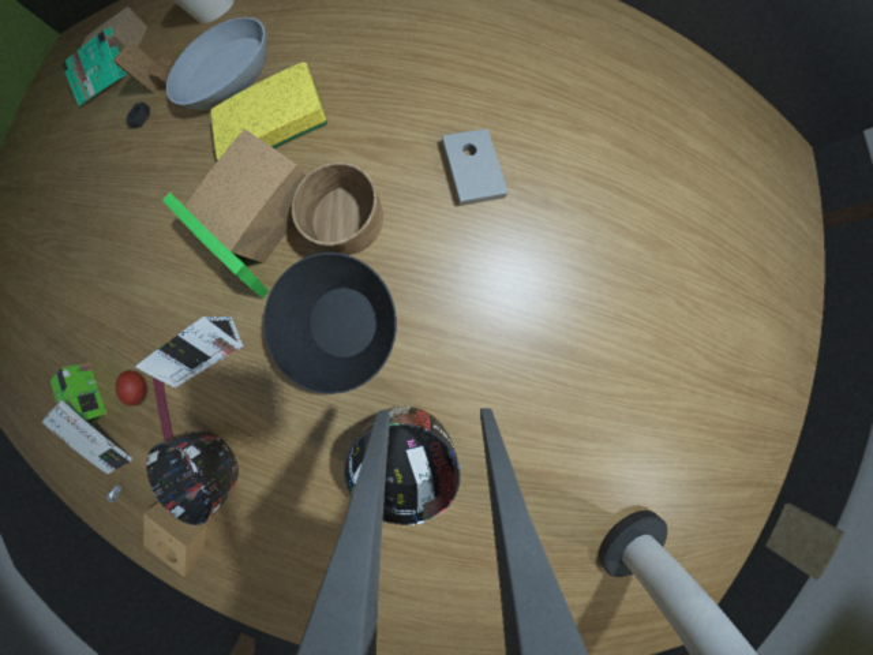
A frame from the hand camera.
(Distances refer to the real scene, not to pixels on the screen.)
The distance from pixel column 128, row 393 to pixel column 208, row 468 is 5.3 in.
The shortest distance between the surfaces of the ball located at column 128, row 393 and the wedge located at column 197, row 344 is 1.2 in.
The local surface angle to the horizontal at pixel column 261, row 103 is 0°.
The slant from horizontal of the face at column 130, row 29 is 90°.
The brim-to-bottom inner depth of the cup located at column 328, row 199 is 1.8 in.
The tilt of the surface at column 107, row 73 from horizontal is 54°.
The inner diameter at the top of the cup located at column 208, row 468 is 3.2 in.
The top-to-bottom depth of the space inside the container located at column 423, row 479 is 2.3 in.
